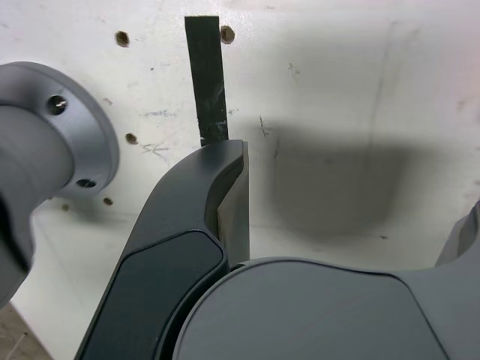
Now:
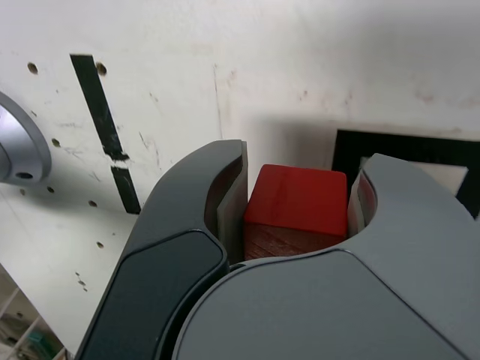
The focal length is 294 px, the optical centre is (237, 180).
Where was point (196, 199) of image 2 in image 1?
on the gripper
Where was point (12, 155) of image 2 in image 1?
[77, 157]
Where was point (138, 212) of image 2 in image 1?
hidden
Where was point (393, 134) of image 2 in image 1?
out of view
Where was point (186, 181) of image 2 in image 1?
on the gripper
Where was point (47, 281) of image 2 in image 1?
[73, 317]
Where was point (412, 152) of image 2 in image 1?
out of view
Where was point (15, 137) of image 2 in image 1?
[84, 133]
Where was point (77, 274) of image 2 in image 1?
hidden
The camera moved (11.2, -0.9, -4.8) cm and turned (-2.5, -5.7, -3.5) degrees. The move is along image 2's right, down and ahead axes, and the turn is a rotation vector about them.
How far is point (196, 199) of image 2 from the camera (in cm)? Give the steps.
Same point in image 1: it moves with the camera, so can't triangulate
Depth ≈ 8.6 cm
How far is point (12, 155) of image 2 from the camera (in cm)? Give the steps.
Same point in image 1: (77, 157)
Lens distortion: small
Without the rotation = (77, 157) rotated by (2.5, 5.7, 3.5) degrees = (114, 137)
Shift in x = 114 - 12 = 102 px
Pixels from centre = 114 - 237 = -123 px
Depth = (focal length · move right - pixels from centre · move ahead) / shift = (294 · 11.2 - (-123) · (-4.8)) / 102 = (3292.8 - 590.4) / 102 = 2702.4 / 102 = 26.5 cm
